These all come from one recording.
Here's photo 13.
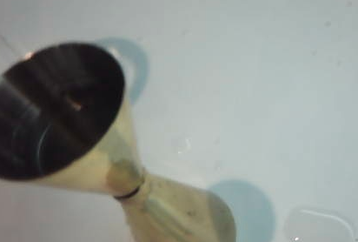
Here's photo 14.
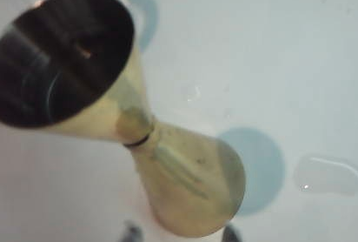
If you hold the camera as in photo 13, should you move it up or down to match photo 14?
Down.

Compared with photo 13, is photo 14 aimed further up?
No.

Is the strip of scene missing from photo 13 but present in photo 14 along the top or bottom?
Bottom.

